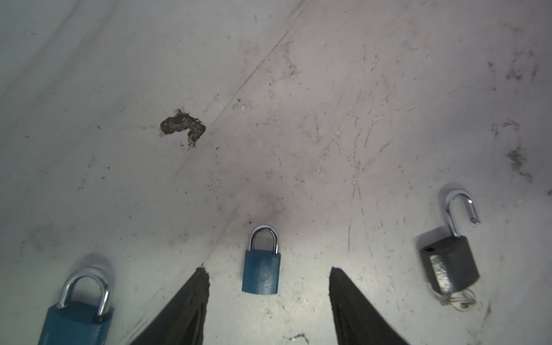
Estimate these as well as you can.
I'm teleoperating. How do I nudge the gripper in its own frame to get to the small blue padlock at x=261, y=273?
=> left 0.5 centimeters, down 2.9 centimeters, forward 2.6 centimeters
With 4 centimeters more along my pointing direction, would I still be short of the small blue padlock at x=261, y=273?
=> no
